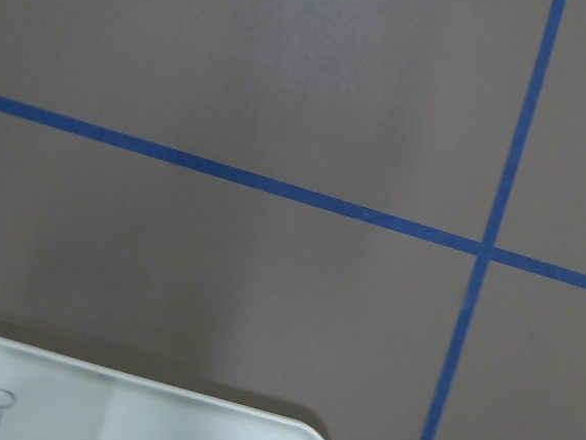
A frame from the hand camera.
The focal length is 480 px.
Would you say the spot at (220, 146) lies more than 65 centimetres from where the camera is? (Y/N)
Answer:
N
Report the depth value at the spot at (285, 305). In cm, please. Spell it out.
Answer:
Thirty-three centimetres
What distance is there between the spot at (542, 182) and the spot at (102, 374)? In cm, please. Spell it out.
Answer:
Thirty-four centimetres
